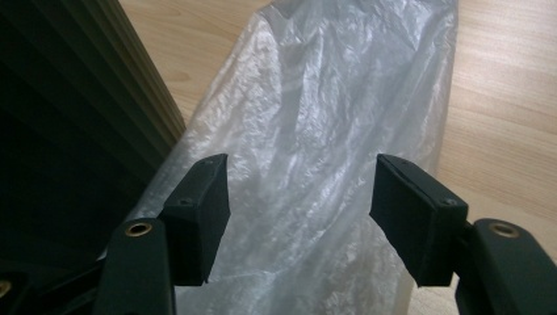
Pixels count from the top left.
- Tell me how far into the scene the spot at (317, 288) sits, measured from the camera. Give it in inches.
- about 5.3 in
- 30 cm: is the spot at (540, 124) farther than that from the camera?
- nope
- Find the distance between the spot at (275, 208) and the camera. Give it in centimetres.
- about 15.3 cm
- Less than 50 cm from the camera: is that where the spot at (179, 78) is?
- yep
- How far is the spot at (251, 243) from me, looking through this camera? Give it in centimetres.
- about 14.8 cm
